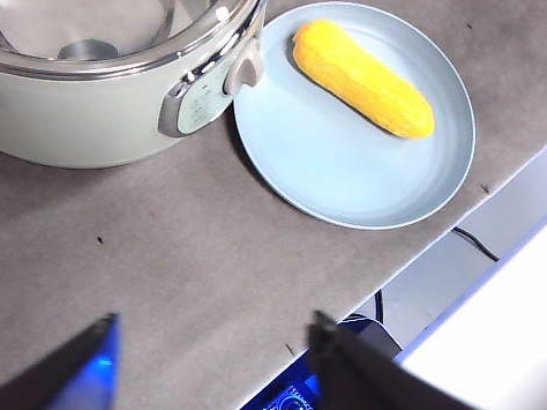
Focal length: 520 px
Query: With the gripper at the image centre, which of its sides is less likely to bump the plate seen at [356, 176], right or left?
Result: left
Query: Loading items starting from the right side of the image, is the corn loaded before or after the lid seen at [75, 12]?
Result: before
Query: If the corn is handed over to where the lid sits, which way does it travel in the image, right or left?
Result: left
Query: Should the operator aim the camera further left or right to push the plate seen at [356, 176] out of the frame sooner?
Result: left
